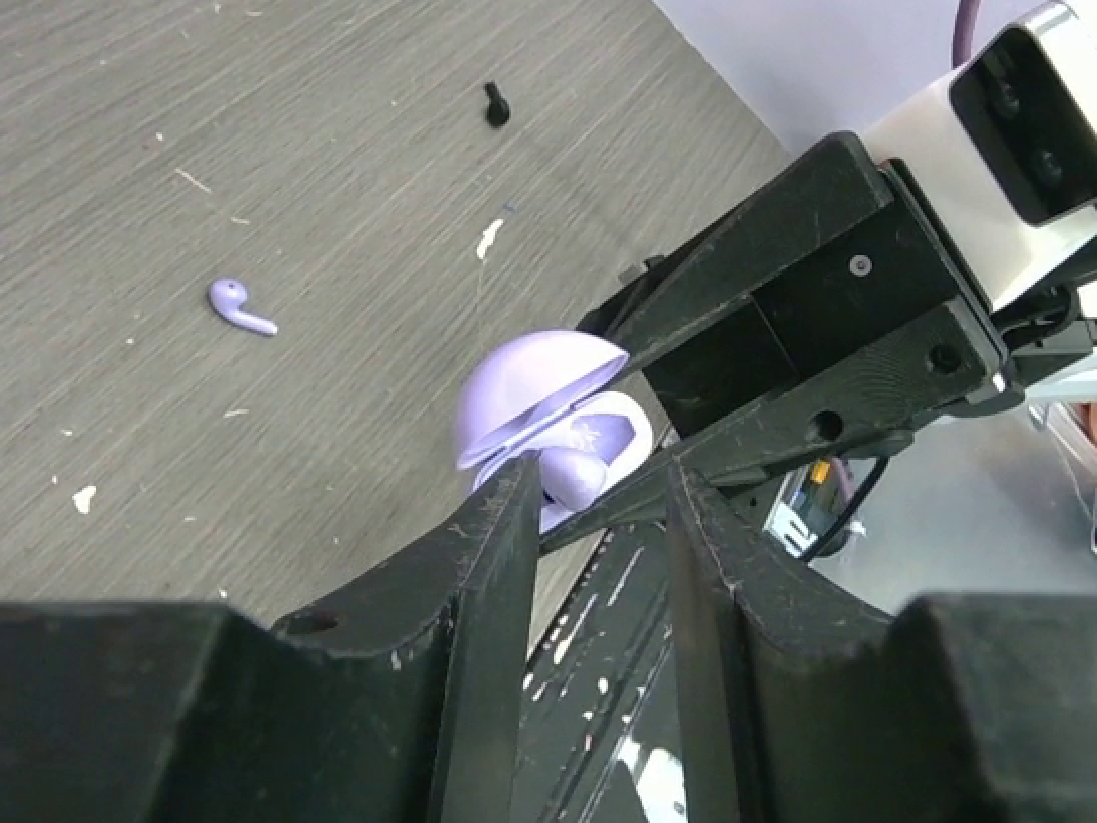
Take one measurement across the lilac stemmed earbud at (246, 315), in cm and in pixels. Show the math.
Actual size ≈ 3.0 cm
Edges: (214, 283), (265, 334)
Size in the image = √((265 − 214)² + (334 − 283)²) = 72 px
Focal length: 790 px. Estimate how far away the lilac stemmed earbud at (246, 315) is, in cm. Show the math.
Depth = focal length × actual size / size in the image = 790 × 3.0 / 72 = 32.9 cm
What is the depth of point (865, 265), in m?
0.206
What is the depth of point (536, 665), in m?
0.378
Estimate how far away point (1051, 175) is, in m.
0.175
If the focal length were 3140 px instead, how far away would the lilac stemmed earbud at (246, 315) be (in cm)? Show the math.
Depth = focal length × actual size / size in the image = 3140 × 3.0 / 72 = 130.8 cm
